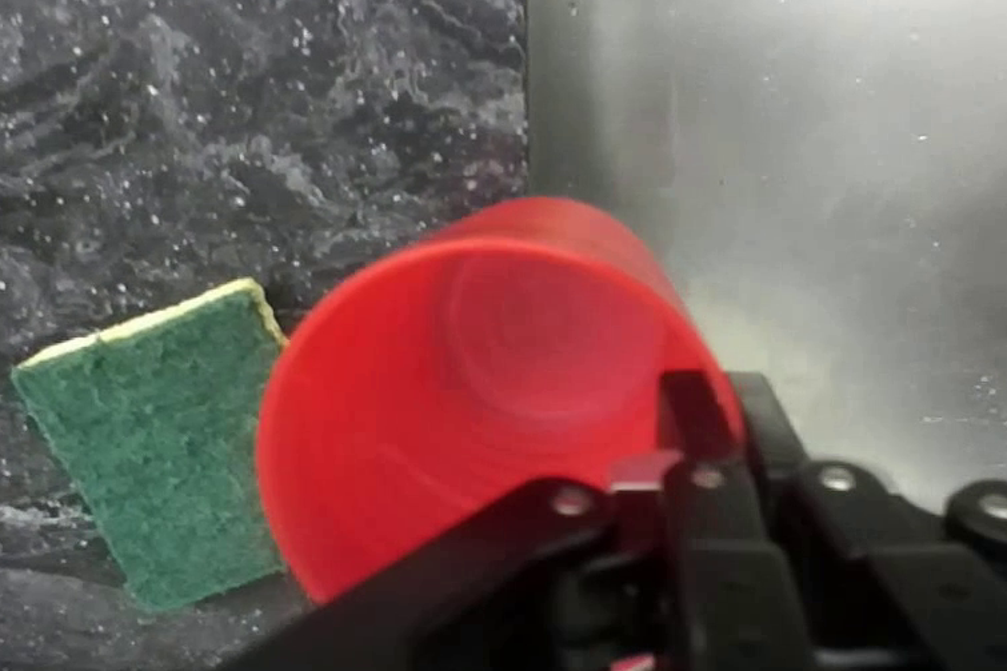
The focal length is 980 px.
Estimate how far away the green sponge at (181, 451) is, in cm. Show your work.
Actual size ≈ 8.2 cm
Endpoints: (134, 319), (231, 589)
Size in the image = √((231 − 134)² + (589 − 319)²) = 287 px
Depth = focal length × actual size / size in the image = 980 × 8.2 / 287 = 28.0 cm
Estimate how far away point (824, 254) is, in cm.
40.1
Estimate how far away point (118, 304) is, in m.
0.26
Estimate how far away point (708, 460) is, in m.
0.13
